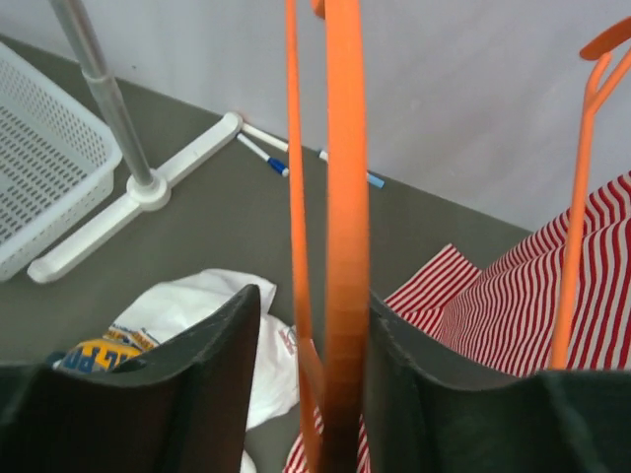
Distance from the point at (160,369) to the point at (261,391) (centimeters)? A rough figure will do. 43 cm
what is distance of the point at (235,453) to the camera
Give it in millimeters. 99 mm
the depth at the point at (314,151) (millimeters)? 653 mm
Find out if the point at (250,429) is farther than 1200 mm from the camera No
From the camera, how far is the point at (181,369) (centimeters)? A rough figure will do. 7 cm
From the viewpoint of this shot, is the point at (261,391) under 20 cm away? No
